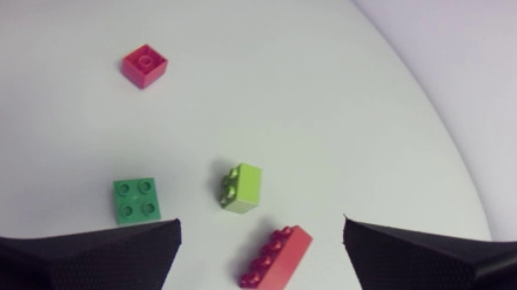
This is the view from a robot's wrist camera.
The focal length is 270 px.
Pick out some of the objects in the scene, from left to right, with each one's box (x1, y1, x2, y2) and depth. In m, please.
1. lime green toy brick: [113, 178, 161, 224]; 0.166 m
2. red toy brick: [121, 45, 168, 89]; 0.213 m
3. lime green toy brick: [220, 163, 261, 214]; 0.200 m

